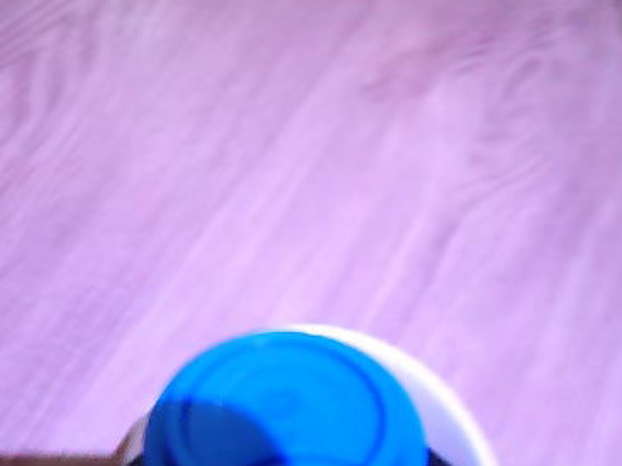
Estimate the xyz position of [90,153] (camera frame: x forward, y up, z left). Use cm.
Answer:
(30.1, 3.2, 8.8)

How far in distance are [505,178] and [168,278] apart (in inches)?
5.71

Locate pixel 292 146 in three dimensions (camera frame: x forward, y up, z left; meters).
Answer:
(0.317, 0.036, 0.008)

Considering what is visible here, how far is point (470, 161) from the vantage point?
32.5 centimetres

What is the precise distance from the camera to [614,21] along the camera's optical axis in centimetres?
38.7

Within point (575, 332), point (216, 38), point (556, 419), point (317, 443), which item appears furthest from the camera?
point (216, 38)

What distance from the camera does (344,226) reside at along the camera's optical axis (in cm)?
29.8

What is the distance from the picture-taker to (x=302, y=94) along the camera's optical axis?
0.334 meters

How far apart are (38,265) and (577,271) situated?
7.96 inches

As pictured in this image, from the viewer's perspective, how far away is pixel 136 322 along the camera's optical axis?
263mm

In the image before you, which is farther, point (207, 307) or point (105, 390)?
point (207, 307)

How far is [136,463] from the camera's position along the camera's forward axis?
0.339 ft

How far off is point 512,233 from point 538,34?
0.386ft

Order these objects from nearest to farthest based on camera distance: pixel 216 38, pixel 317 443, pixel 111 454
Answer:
pixel 317 443, pixel 111 454, pixel 216 38

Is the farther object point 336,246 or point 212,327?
point 336,246

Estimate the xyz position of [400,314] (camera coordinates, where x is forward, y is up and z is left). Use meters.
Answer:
(0.280, -0.030, -0.033)

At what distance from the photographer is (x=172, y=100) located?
0.322 metres

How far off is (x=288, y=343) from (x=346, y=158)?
0.228 metres

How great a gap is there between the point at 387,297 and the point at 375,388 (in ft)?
0.640

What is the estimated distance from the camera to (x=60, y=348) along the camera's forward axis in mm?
253

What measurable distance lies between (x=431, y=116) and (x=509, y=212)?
56 mm

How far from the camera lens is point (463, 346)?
276 mm

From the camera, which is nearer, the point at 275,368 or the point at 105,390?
the point at 275,368
